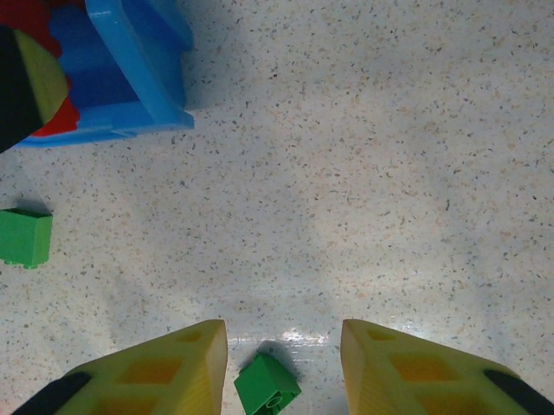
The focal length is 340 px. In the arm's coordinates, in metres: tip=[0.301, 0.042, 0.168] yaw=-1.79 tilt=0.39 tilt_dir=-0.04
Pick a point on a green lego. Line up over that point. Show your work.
Green lego: at (26, 231)
Where the gripper would land: (298, 241)
Gap right in the image ≈ -0.202 m
Gap up in the image ≈ 0.010 m
Image right, in the arm's axes = (cos(yaw), sin(yaw)) = (cos(-1.79), sin(-1.79)) = (-0.217, -0.976)
Image up, in the arm's axes = (-sin(yaw), cos(yaw)) = (0.976, -0.217)
Move = gap right × image right + gap up × image up = -0.202 × (-0.217, -0.976) + 0.010 × (0.976, -0.217) = (0.054, 0.195) m
Target = tip + move = (0.301, 0.042) + (0.054, 0.195) = (0.355, 0.237) m
Distance to move = √(0.054² + 0.195²) = 0.202 m
Already lined up (within 0.02 m)? 0.202 ≥ 0.02, so no
